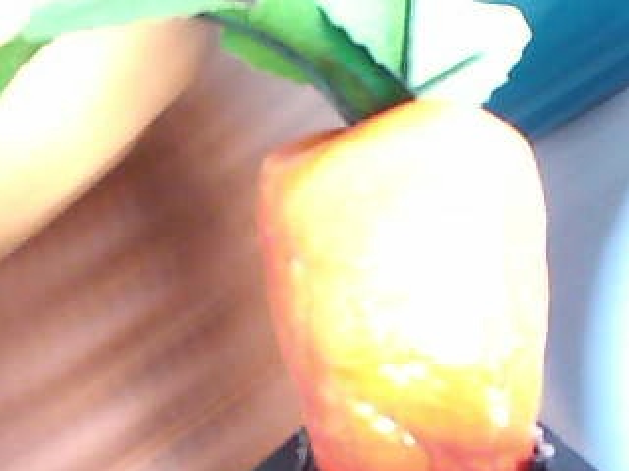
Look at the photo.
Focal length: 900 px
> Checking: how far is point (x=368, y=380) from the carrot @ (x=412, y=327)? Tell me briefly.
They're about 0.8 centimeters apart.
> Report the depth value at point (x=384, y=32). Tell me briefly.
It's about 10.5 centimeters away.
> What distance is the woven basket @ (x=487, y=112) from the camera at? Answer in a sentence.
I can't tell, because I don't see any woven basket.
> Determine whether point (x=357, y=74) is positioned farther from the camera than point (x=248, y=276).
Nope.
